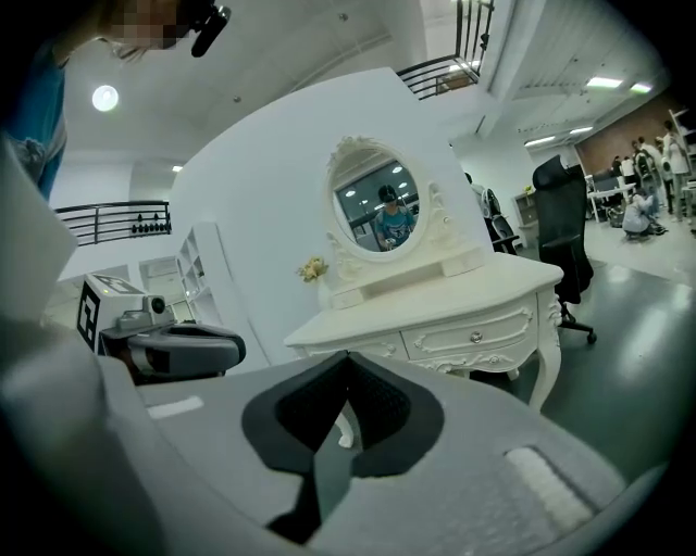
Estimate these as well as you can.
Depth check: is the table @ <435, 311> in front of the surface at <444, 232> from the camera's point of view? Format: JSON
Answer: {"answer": true}
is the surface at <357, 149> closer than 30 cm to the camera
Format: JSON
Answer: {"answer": false}
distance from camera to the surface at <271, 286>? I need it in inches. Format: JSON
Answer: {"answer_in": 46.1}
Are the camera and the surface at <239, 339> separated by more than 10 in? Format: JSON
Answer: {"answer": false}
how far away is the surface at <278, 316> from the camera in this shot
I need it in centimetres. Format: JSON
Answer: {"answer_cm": 120.0}
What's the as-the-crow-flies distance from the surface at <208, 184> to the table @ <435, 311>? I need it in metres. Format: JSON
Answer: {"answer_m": 2.360}
